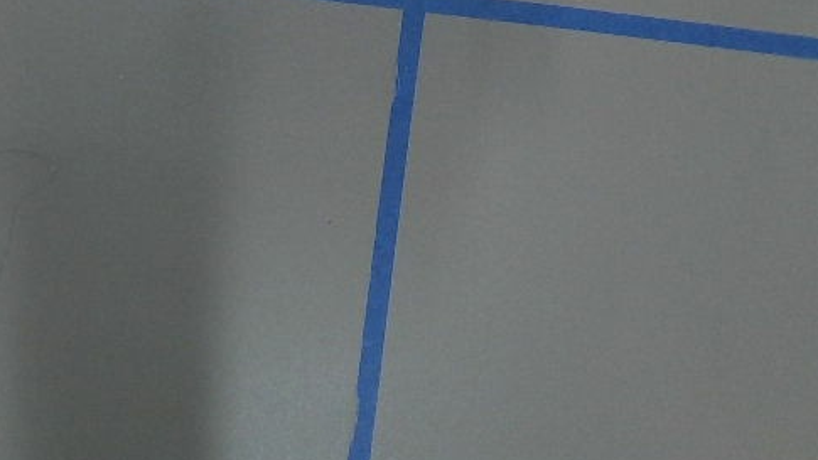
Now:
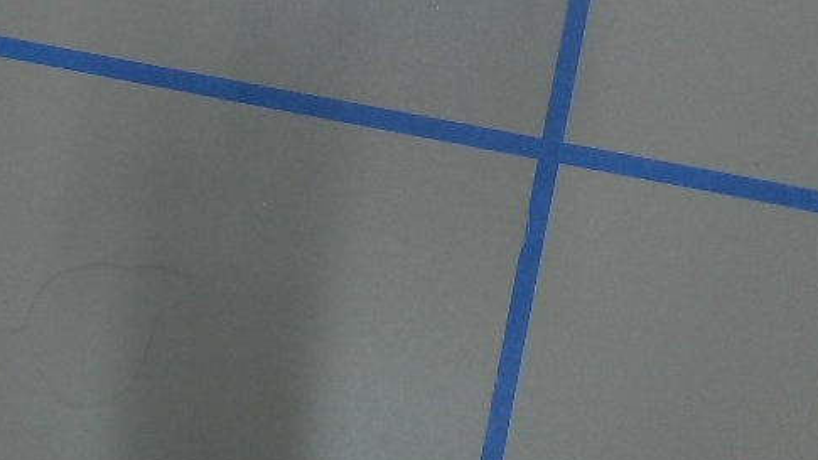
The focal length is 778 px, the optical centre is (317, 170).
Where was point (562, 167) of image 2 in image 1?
[428, 16]
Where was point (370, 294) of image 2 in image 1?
[242, 161]
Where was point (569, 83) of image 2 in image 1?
out of view
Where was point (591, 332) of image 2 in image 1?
[467, 182]
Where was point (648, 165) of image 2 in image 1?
[515, 8]
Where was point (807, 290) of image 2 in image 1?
[677, 123]
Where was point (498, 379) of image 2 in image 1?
[378, 237]
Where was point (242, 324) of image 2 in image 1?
[112, 202]
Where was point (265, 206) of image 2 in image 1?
[126, 78]
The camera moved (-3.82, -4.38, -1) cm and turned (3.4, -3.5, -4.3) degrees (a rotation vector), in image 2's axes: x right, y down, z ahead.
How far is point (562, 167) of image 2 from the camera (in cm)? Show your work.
Same point in image 1: (428, 16)
Lens distortion: small
Corrected for the turn = (428, 16) rotated by (-3.4, 3.5, 4.3) degrees = (485, 73)
Shift in y = 73 - 167 = -94 px
Pixels from centre = 73 - 170 = -97 px
Depth = (focal length * move down - pixels from centre * move ahead) / shift = (778 * (-4.38) - (-97) * (-1)) / (-94) = (-3407.64 - 97) / (-94) = -3504.64 / (-94) = 37.3 cm
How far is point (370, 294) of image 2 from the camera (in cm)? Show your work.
Same point in image 1: (242, 161)
Lens distortion: small
Corrected for the turn = (242, 161) rotated by (-3.4, 3.5, 4.3) degrees = (289, 203)
Shift in y = 203 - 294 = -91 px
Pixels from centre = 203 - 170 = 33 px
Depth = (focal length * move down - pixels from centre * move ahead) / shift = (778 * (-4.38) - 33 * (-1)) / (-91) = (-3407.64 - (-33)) / (-91) = -3374.64 / (-91) = 37.1 cm
